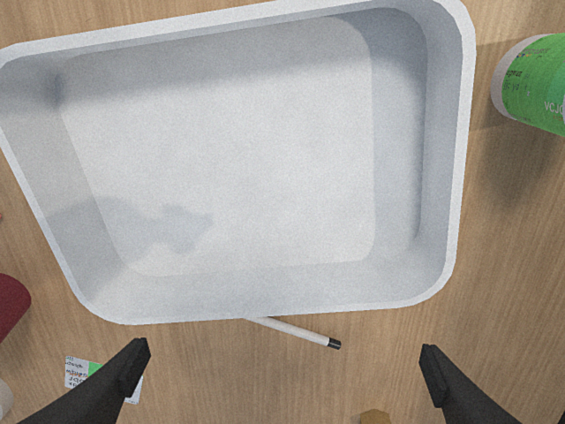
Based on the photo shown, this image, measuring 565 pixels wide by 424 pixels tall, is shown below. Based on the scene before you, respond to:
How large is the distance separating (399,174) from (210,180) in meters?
0.15

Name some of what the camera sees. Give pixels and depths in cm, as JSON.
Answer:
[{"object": "pen", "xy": [297, 331], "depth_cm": 32.8}, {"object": "bin", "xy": [247, 156], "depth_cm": 25.9}]

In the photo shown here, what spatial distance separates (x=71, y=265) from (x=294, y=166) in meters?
0.18

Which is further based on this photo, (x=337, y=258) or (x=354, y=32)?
(x=337, y=258)

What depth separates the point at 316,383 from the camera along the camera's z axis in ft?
1.21

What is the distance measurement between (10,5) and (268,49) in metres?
0.17

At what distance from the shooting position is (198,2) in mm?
219

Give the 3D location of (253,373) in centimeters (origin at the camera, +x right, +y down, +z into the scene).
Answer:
(-3.1, 17.5, 36.8)

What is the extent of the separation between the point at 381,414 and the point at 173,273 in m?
0.28

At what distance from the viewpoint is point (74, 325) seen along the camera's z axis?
35.1 centimetres

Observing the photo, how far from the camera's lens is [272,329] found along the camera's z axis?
0.34 metres

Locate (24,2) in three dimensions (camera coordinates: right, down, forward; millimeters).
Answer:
(-171, -139, 225)

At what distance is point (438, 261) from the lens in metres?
0.24

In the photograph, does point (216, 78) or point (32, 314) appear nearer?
point (216, 78)

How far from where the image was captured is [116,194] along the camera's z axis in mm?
279

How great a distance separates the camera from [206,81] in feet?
0.78

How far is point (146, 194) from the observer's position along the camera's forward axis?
278mm
